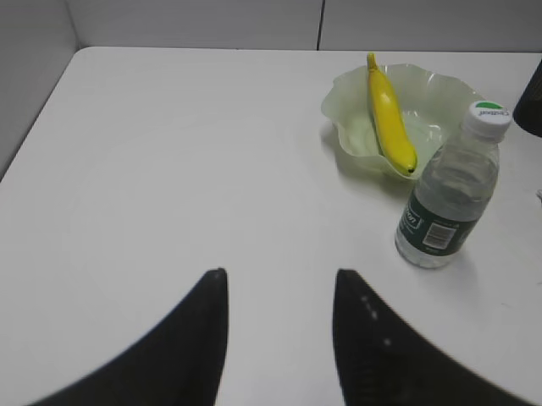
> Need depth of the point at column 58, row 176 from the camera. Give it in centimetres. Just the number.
48.0
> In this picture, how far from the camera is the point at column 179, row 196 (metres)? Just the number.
0.465
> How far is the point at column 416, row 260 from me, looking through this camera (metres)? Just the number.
0.404
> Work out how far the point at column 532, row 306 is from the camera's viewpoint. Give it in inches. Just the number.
15.2
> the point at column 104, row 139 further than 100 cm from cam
nope
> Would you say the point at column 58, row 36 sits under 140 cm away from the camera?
yep
